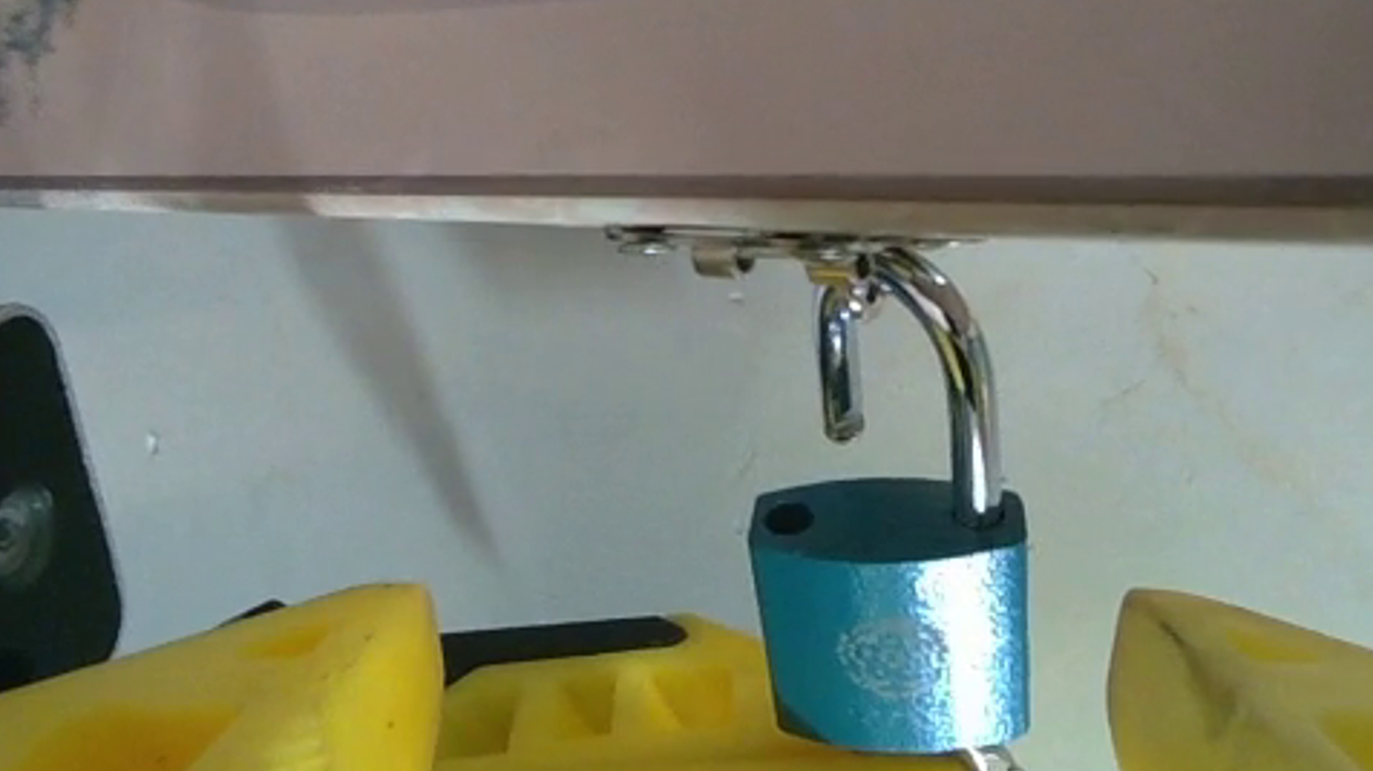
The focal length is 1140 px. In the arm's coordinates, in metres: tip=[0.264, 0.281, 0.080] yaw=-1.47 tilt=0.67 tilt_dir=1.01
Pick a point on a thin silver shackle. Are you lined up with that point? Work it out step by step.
Thin silver shackle: pixel (896, 274)
Spot straight below the gripper: (821, 612)
Offset right in the image ≈ 0.002 m
Offset up in the image ≈ 0.030 m
Image right, in the arm's axes = (cos(yaw), sin(yaw)) = (cos(-1.47), sin(-1.47)) = (0.101, -0.995)
Image up, in the arm's axes = (-sin(yaw), cos(yaw)) = (0.995, 0.101)
Move = offset right × image right + offset up × image up = 0.002 × (0.101, -0.995) + 0.030 × (0.995, 0.101) = (0.030, 0.001) m
Target = tip + move = (0.264, 0.281) + (0.030, 0.001) = (0.294, 0.282) m
Distance to move = √(0.030² + 0.001²) = 0.030 m
Lined up (within 0.02 m)? 0.030 ≥ 0.02, so no
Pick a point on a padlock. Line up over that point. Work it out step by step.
Padlock: pixel (890, 582)
Spot straight below the gripper: (821, 612)
Offset right in the image ≈ 0.005 m
Offset up in the image ≈ 0.003 m
Image right, in the arm's axes = (cos(yaw), sin(yaw)) = (cos(-1.47), sin(-1.47)) = (0.101, -0.995)
Image up, in the arm's axes = (-sin(yaw), cos(yaw)) = (0.995, 0.101)
Move = offset right × image right + offset up × image up = 0.005 × (0.101, -0.995) + 0.003 × (0.995, 0.101) = (0.003, -0.005) m
Target = tip + move = (0.264, 0.281) + (0.003, -0.005) = (0.267, 0.276) m
Distance to move = √(0.003² + (-0.005)²) = 0.006 m
Already lined up (within 0.02 m)? 0.006 < 0.02, so yes
